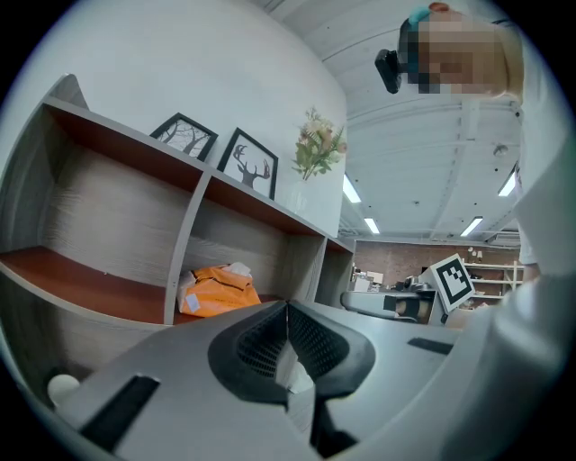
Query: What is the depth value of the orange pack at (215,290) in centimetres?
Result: 19.8 centimeters.
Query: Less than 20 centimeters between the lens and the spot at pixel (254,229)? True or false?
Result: False.
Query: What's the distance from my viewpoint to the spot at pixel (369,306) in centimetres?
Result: 15.2 centimeters.
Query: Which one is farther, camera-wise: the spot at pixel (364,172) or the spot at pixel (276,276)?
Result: The spot at pixel (364,172).
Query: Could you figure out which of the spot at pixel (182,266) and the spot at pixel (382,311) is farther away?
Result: The spot at pixel (182,266).
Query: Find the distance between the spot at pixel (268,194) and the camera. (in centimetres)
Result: 34.1 centimeters.
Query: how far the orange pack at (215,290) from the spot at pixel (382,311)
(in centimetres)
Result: 24.9 centimeters.
